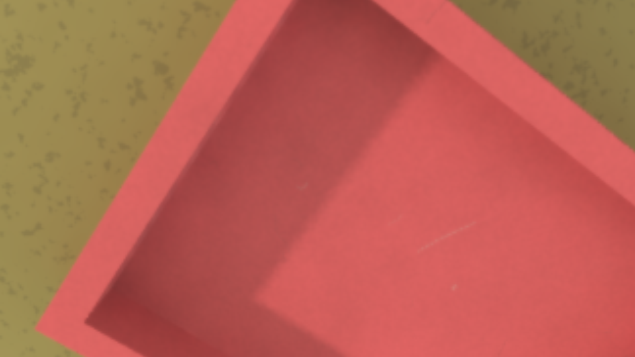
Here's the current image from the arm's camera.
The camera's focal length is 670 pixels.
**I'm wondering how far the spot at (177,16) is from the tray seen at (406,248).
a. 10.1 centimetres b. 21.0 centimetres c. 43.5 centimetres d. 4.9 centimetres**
d

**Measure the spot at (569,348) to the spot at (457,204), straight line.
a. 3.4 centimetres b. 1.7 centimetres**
a

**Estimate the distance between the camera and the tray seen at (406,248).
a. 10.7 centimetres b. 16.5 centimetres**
a

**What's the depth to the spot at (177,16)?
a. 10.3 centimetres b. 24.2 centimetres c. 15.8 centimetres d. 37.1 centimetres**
a

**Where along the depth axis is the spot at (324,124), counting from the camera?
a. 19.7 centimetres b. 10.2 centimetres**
b

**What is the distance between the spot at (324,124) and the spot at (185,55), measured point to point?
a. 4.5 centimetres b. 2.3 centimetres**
b

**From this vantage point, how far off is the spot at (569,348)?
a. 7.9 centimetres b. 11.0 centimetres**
b

